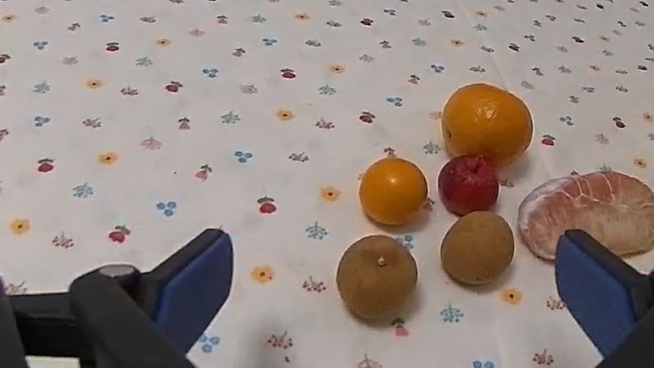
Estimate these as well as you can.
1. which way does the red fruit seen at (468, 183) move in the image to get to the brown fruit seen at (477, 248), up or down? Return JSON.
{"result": "down"}
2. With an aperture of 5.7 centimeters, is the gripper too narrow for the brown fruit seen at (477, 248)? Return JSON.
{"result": false}
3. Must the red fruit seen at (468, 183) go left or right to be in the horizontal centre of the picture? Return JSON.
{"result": "left"}
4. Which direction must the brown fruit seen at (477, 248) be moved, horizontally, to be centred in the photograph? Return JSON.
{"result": "left"}
